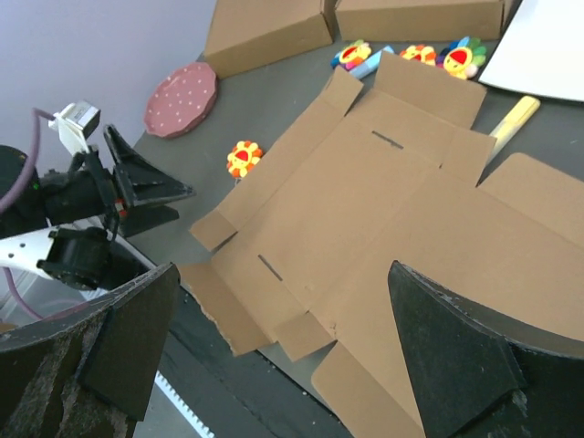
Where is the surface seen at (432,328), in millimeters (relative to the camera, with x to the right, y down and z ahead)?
(42, 32, 106)

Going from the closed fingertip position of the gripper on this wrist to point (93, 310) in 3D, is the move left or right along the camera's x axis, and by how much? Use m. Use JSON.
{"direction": "left", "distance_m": 0.048}

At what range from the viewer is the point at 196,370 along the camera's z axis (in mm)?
502

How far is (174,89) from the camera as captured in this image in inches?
31.97

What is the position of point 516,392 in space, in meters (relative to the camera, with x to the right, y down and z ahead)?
(0.043, 0.033, 0.068)

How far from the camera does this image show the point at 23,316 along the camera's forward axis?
2.374 feet

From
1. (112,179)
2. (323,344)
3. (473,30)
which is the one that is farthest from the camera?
(473,30)

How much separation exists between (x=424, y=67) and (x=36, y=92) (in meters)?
0.704

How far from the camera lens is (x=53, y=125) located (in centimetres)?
41.8

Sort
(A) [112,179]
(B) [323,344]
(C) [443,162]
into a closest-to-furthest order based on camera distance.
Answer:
1. (A) [112,179]
2. (B) [323,344]
3. (C) [443,162]

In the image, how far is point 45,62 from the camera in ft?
2.210

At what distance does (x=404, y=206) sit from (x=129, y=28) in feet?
2.277

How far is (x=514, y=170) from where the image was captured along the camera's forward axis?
43.2cm

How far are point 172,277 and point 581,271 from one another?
1.349 ft

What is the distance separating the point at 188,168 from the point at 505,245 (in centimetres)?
54.9

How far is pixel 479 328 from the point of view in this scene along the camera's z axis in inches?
3.29

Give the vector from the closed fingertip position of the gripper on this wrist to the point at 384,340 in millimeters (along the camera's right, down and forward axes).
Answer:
(112, 119, 269)

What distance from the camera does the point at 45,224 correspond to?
387 mm

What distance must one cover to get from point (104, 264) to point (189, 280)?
0.472 ft

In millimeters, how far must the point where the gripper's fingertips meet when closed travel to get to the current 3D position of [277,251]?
384

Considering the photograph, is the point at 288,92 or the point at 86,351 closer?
the point at 86,351

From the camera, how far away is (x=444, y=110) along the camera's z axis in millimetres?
501

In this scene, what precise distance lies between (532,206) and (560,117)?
12.6cm

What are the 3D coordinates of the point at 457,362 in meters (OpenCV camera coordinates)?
(0.043, 0.036, 0.091)

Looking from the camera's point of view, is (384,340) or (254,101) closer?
(384,340)

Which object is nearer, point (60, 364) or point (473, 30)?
point (60, 364)

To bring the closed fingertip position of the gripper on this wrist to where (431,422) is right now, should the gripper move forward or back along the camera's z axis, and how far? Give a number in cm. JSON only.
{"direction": "back", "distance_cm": 4.2}
